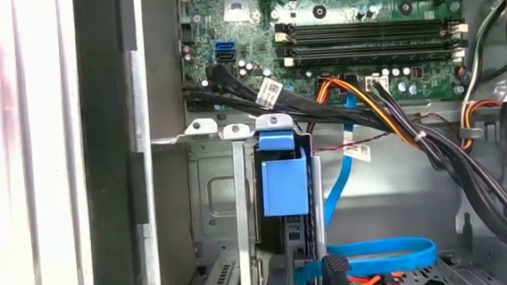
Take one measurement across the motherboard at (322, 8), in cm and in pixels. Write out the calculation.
True size: about 24.4 cm
Edge pixels: (179, 8), (461, 8)
Size in pixels = 461 - 179 = 282 px
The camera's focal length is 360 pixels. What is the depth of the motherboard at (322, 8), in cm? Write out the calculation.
Depth = focal length * true size / size in pixels = 360 * 24.4 / 282 = 31.1 cm
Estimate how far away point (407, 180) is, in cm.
32.8
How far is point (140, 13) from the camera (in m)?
0.16
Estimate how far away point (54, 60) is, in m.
0.15
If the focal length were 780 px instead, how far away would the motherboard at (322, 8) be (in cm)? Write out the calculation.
Depth = focal length * true size / size in pixels = 780 * 24.4 / 282 = 67.5 cm
